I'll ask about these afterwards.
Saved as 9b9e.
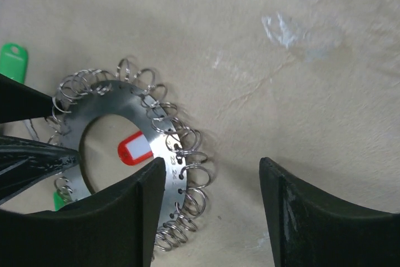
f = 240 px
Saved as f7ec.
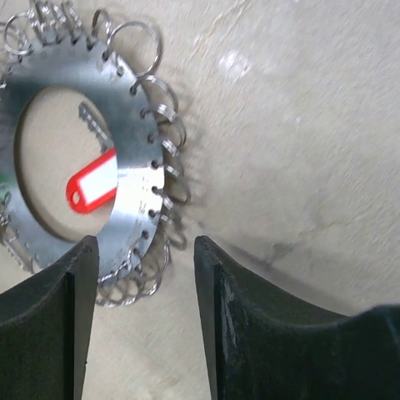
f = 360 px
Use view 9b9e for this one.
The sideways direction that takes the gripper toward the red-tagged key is left.
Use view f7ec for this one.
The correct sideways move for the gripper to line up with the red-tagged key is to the left.
